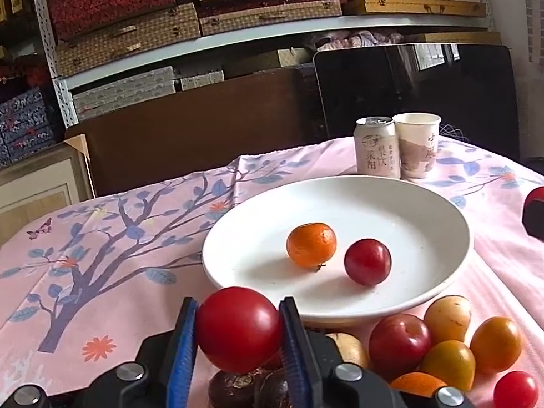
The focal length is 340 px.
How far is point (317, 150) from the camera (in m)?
0.629
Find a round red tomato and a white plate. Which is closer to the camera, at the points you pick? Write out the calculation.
Round red tomato: at (366, 260), depth ≈ 25.2 cm
White plate: at (428, 237), depth ≈ 30.3 cm
Comparison: 25.2 < 30.3
Closer: round red tomato
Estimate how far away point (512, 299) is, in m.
0.205
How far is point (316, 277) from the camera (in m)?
0.295
